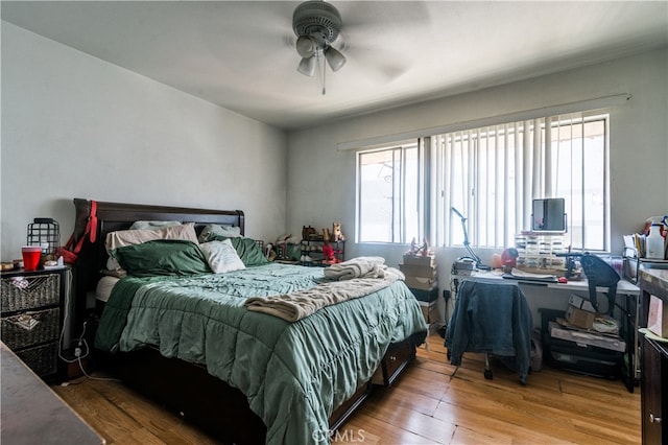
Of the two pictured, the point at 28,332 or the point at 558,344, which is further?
the point at 558,344

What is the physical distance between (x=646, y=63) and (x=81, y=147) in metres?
4.89

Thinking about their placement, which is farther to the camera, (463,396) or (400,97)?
(400,97)

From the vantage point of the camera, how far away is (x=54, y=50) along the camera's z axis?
8.05 feet

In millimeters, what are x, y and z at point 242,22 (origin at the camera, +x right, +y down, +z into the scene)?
(-665, -1456, 2182)

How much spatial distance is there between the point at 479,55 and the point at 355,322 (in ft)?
8.14

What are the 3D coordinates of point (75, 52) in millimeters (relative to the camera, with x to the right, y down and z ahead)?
(-2213, -1453, 2566)

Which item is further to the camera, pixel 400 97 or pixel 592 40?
pixel 400 97

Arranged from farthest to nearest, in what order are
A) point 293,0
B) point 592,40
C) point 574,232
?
point 574,232, point 592,40, point 293,0

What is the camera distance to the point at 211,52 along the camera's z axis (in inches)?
101

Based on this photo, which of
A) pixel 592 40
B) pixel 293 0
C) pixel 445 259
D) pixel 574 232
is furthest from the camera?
pixel 445 259

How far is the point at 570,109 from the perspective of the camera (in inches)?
109

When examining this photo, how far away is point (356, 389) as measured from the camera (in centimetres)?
165

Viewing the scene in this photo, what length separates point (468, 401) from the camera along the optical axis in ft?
6.63

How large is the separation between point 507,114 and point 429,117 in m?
0.82

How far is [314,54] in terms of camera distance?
7.56ft

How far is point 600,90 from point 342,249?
3138mm

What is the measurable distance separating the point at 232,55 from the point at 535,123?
9.69ft

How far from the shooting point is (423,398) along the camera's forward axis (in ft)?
6.73

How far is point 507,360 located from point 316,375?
1816 millimetres

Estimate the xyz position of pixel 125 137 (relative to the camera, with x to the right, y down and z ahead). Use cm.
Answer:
(-200, -82, 288)

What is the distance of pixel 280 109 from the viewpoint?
3830mm

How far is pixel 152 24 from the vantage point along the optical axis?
7.31 feet
